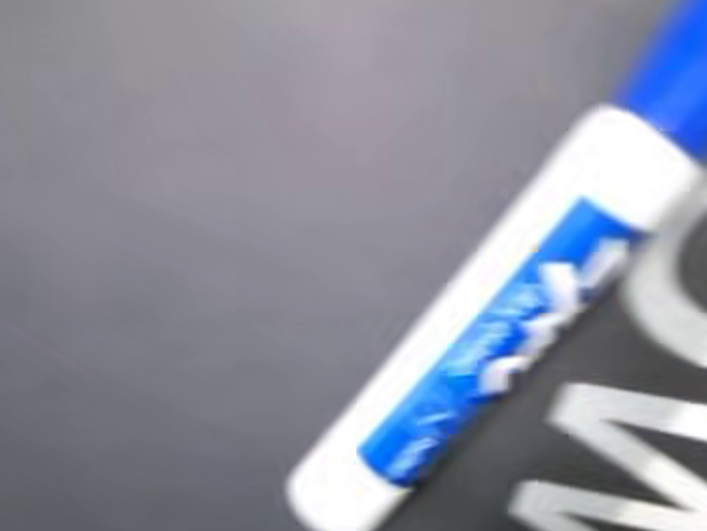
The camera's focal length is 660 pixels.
distance from the blue marker @ (546,274) to the surface at (268,93) is roughly 6 cm
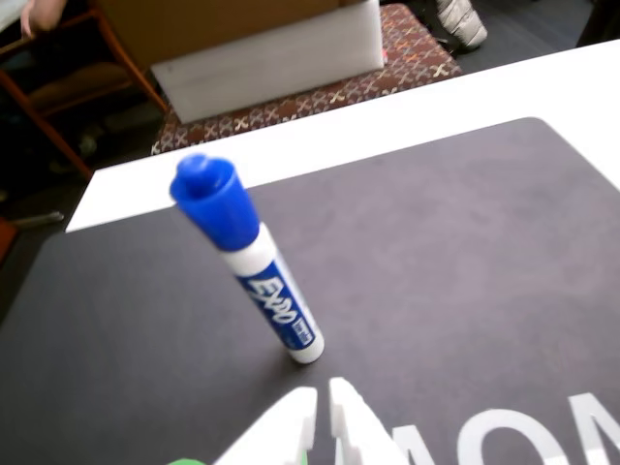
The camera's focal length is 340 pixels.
distance from the blue marker @ (247,260) to the surface at (520,117) is roughly 25 cm
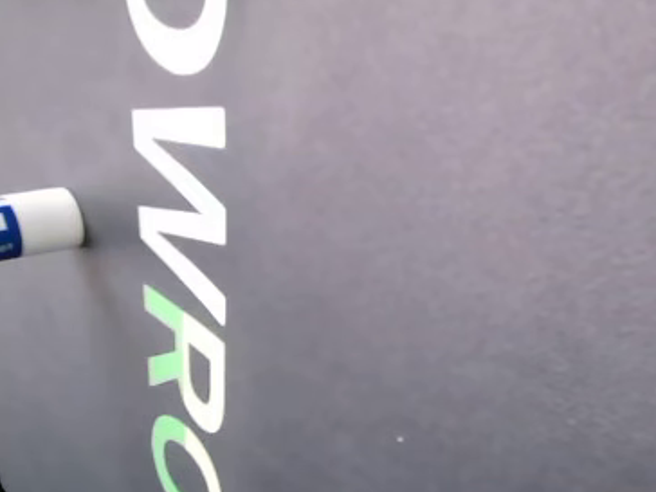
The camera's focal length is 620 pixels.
distance from the surface at (429,157) to the surface at (146,125) is roughly 9 cm
